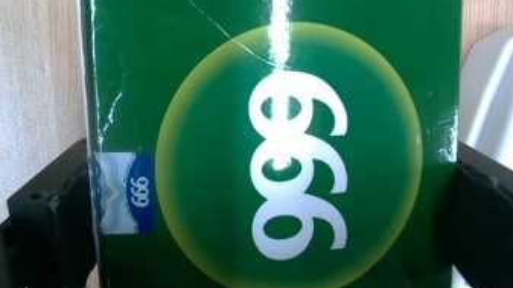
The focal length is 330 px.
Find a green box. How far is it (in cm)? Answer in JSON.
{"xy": [271, 51], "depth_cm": 5.5}
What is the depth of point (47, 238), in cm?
6.3
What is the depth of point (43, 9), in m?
0.122
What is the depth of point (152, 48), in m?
0.053
